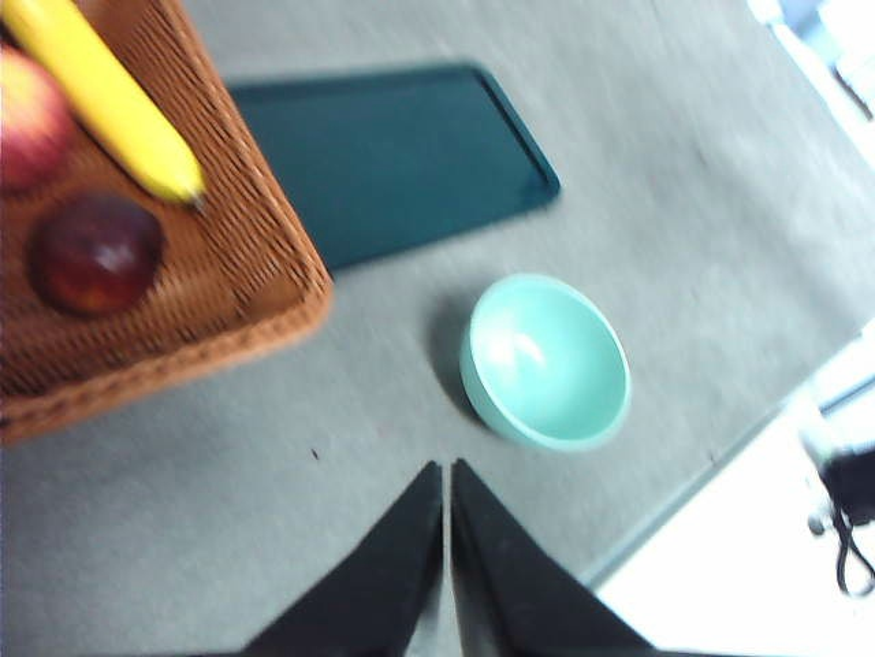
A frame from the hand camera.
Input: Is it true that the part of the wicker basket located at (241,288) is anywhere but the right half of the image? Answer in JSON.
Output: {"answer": "yes"}
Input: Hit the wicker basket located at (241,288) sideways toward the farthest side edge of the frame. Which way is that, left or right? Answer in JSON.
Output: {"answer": "right"}
